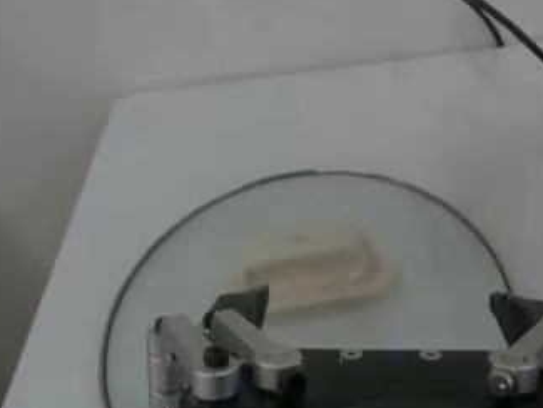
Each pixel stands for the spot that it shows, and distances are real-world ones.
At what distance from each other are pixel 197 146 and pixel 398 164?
193 millimetres

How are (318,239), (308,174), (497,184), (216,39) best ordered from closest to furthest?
(318,239), (497,184), (308,174), (216,39)

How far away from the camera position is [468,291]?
0.362 meters

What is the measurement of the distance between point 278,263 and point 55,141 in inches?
16.15

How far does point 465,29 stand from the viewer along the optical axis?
0.600 meters

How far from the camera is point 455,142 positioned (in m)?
0.489

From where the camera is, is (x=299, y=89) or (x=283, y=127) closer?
(x=283, y=127)

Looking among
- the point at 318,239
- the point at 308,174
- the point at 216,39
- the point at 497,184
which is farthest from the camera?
the point at 216,39

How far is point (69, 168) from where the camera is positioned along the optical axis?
0.680m

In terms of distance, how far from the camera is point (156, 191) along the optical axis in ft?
1.638

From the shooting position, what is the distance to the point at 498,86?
55.0cm

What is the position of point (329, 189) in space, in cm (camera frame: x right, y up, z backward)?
(5.0, 1.2, -46.2)

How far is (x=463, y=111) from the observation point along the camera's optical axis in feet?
1.720

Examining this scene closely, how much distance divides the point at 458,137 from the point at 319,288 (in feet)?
0.758

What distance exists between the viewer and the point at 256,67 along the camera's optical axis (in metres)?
0.618

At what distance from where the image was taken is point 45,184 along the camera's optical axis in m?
0.694

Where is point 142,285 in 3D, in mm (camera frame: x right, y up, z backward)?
(-90, -57, -416)

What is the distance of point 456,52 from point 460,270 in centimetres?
33.8

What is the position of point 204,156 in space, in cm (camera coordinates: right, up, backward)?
(-6.0, 4.5, -52.7)

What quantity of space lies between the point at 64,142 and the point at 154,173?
196mm

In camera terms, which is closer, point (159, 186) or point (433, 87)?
point (159, 186)

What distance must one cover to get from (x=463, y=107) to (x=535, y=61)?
13.5cm
